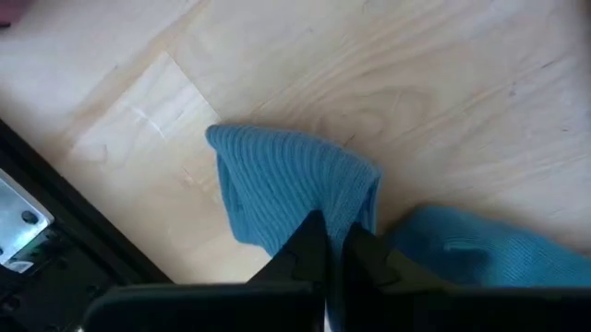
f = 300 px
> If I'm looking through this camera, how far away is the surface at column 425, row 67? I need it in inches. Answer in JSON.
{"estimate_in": 5.0}
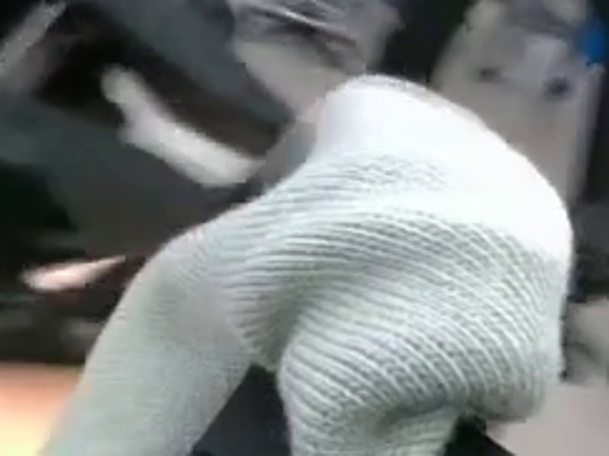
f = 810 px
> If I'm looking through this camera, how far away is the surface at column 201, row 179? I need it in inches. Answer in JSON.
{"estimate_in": 5.0}
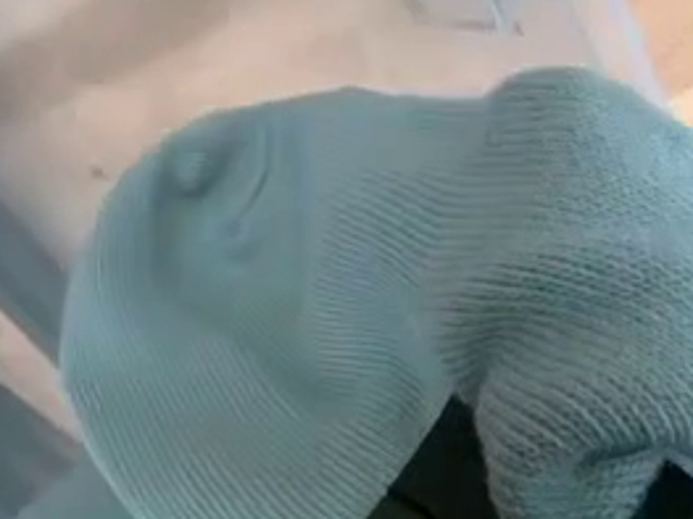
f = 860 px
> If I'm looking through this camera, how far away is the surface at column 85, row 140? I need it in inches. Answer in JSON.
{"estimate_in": 12.8}
